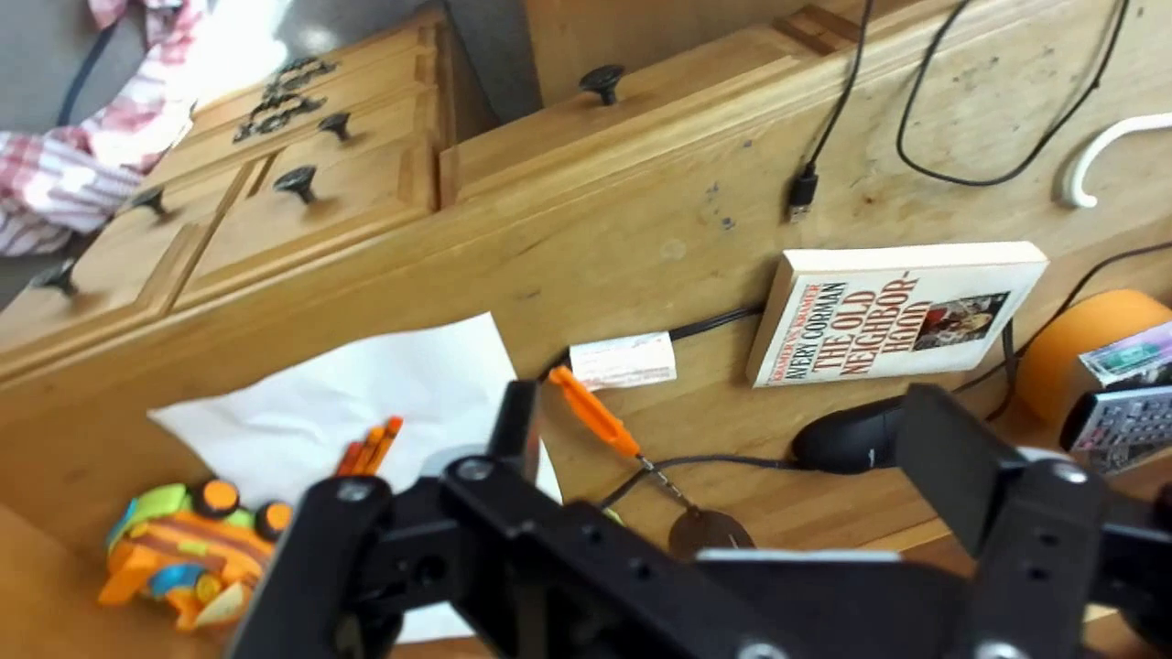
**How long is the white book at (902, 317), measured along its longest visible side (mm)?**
Roughly 180 millimetres.

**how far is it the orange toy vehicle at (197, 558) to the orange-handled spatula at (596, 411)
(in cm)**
Somewhere around 28.1 centimetres.

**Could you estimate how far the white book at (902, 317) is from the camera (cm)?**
44.3 centimetres.

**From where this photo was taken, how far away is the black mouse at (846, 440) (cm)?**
Somewhere near 51.6 centimetres.

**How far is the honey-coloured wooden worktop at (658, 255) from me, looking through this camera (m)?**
Looks like 0.411 metres.

